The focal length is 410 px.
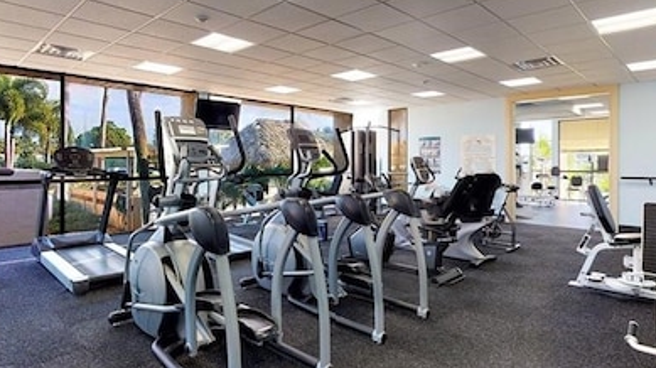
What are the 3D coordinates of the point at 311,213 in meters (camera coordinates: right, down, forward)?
(-0.10, 0.17, 2.56)

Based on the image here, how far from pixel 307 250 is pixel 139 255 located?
1344mm

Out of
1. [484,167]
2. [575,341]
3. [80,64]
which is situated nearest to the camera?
[575,341]

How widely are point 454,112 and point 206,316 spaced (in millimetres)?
8239

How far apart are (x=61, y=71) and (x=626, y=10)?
7.53 meters

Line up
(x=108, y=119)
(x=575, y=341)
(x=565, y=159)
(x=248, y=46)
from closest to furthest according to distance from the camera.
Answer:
(x=575, y=341)
(x=248, y=46)
(x=108, y=119)
(x=565, y=159)

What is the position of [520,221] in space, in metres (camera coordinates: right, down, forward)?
(3.99, 0.76, 8.65)

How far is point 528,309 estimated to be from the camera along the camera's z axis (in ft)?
12.0

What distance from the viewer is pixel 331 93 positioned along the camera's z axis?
8.55m

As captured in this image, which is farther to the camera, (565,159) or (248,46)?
(565,159)

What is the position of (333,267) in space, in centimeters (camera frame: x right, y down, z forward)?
(4, 71, 362)

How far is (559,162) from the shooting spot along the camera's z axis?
1340cm

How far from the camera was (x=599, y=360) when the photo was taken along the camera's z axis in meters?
2.73

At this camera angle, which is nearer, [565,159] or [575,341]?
[575,341]

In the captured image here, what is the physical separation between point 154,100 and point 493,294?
266 inches

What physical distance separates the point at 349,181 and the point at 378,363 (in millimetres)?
3219

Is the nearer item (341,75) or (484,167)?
(341,75)

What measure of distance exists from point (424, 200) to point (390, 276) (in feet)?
4.24

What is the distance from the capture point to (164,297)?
2.81 metres

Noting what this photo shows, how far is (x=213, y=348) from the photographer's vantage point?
2.89 meters

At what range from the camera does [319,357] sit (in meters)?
2.63

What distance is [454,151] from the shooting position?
31.9ft

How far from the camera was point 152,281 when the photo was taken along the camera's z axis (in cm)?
288
